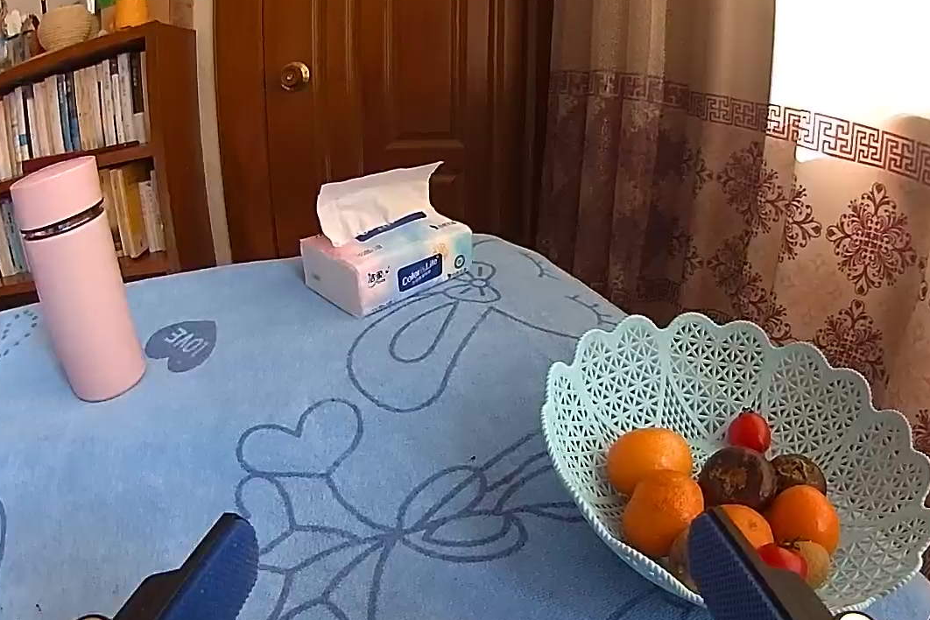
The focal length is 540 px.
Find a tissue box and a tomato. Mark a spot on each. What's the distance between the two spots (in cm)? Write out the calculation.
Tissue box: pixel (401, 259), depth ≈ 42.8 cm
Tomato: pixel (747, 430), depth ≈ 28.1 cm
Gap across the image ≈ 24.9 cm
Depth gap = 42.8 - 28.1 = 14.7 cm
Straight-line distance = √(gap across the image² + depth gap²) = √(24.9² + 14.7²) = 28.9 cm
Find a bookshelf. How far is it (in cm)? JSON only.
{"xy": [168, 50], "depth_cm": 86.9}
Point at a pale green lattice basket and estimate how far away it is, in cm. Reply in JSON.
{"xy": [693, 374], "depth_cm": 32.0}
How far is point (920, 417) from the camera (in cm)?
41.2
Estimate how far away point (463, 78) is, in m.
1.165
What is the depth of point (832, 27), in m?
0.482
